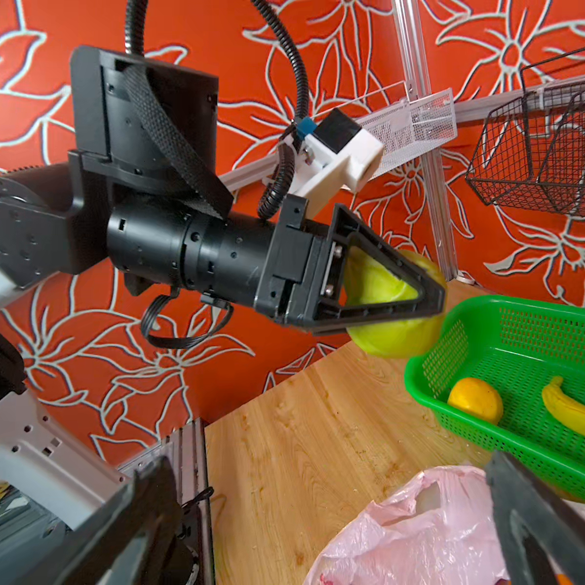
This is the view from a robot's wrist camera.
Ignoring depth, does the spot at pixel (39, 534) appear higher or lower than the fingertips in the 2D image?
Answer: lower
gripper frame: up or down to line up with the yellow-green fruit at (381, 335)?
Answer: down
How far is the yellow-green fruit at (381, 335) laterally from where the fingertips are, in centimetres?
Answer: right: 3.2 centimetres
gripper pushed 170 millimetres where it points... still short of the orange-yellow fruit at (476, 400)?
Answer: yes
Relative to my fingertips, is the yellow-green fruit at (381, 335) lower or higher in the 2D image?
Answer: higher
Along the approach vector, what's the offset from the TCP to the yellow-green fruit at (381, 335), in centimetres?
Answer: 10.6 centimetres
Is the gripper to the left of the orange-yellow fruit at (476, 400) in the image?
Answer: yes
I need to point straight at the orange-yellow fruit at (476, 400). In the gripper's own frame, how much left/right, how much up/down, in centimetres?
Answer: right: 20.7 centimetres, down: 26.0 centimetres
